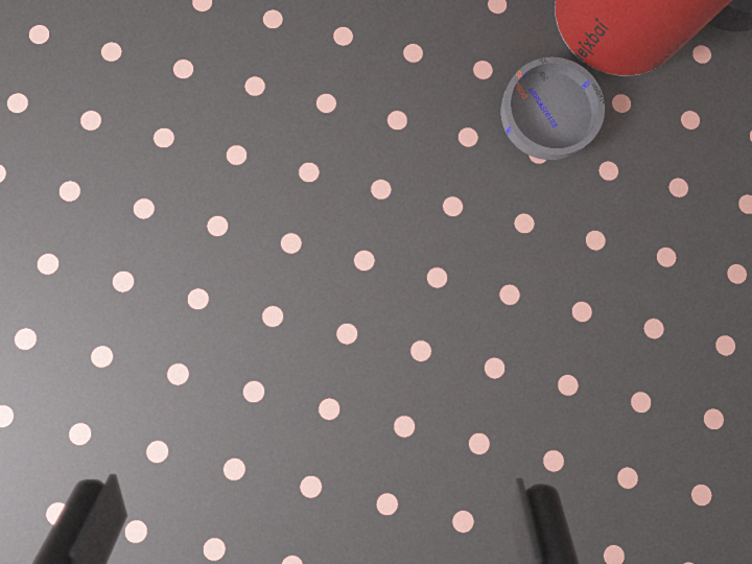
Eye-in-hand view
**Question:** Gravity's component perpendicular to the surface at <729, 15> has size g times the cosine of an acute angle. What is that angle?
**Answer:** 90°.

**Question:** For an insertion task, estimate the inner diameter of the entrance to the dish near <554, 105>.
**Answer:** 4.7 cm.

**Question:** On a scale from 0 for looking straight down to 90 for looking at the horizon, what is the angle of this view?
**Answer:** 7°.

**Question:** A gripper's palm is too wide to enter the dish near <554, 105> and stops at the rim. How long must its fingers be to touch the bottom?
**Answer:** 0.9 cm.

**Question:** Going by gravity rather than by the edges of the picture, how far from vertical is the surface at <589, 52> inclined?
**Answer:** 0°.

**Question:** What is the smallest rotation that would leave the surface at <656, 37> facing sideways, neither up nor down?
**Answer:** 0°.

